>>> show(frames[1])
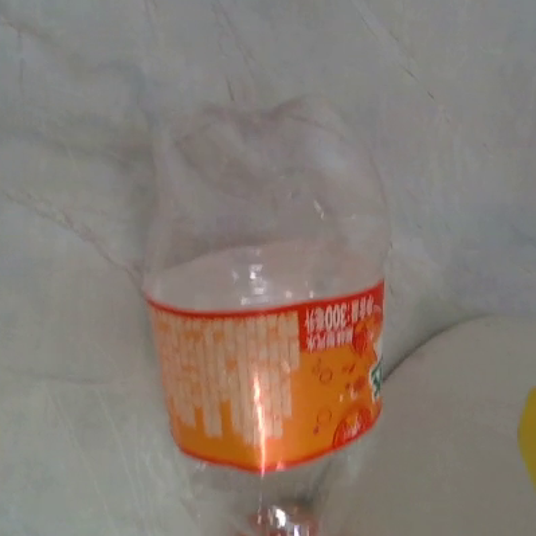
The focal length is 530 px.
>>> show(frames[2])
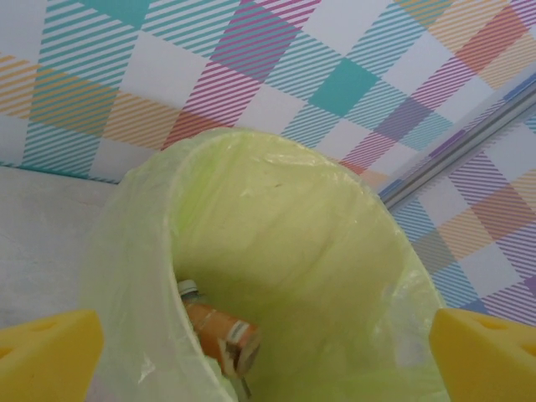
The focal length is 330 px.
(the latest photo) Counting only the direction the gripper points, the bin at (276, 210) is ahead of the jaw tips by 27 centimetres.
